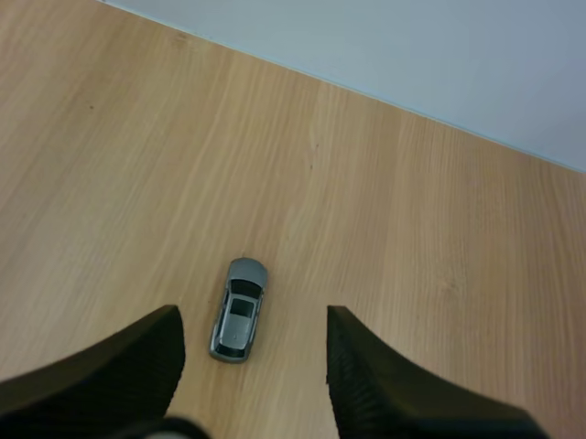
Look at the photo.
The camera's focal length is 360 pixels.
Give me the depth of the spot at (x=307, y=262). Give it in cm. A rough figure will do.
Answer:
~27 cm
Okay, how far behind the spot at (x=87, y=360) does the spot at (x=355, y=212) sit (cm)? A rough figure will do.
Answer:
~21 cm
dist the spot at (x=87, y=360) to the spot at (x=215, y=284) (cm)? A rough figure will do.
Answer:
~16 cm
the depth at the spot at (x=461, y=162) (cm)? A rough figure will do.
Answer:
~34 cm
Say how far the spot at (x=307, y=262) is from the spot at (x=355, y=212). Give it in cm. A rough figure will do.
Answer:
~6 cm
